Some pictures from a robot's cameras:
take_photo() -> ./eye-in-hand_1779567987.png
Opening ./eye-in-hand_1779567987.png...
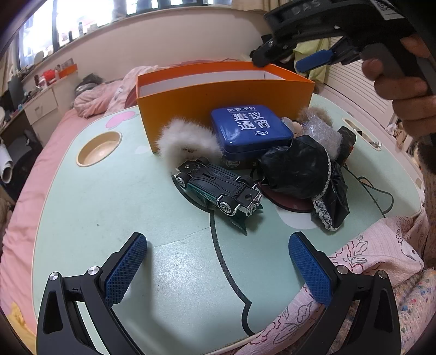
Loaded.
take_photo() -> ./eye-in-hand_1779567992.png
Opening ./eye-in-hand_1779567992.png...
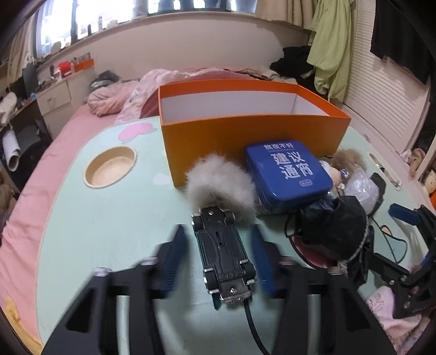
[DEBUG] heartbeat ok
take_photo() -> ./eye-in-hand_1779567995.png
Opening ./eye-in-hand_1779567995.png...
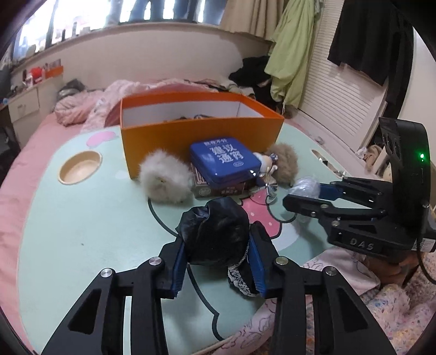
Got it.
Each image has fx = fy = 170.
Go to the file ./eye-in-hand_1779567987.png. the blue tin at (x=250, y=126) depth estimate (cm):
13.6
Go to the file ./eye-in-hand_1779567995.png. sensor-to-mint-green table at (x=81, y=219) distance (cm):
13.3
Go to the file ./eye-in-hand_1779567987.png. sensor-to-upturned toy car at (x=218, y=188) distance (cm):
11.4
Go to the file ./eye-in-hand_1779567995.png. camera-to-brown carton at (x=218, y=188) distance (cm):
16.9
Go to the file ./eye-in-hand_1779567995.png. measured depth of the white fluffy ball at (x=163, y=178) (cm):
14.6
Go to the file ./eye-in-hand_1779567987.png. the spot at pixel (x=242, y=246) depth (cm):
11.1
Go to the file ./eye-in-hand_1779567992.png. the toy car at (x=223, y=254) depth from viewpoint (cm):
9.7
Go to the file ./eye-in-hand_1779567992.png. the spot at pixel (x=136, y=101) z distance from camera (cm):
57.1
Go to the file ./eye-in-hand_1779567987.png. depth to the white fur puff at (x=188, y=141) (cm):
12.7
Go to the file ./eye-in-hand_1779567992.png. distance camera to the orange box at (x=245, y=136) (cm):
14.0
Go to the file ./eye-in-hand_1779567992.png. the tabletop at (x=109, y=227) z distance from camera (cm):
12.6
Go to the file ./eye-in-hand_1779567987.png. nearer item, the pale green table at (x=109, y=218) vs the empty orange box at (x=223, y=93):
pale green table
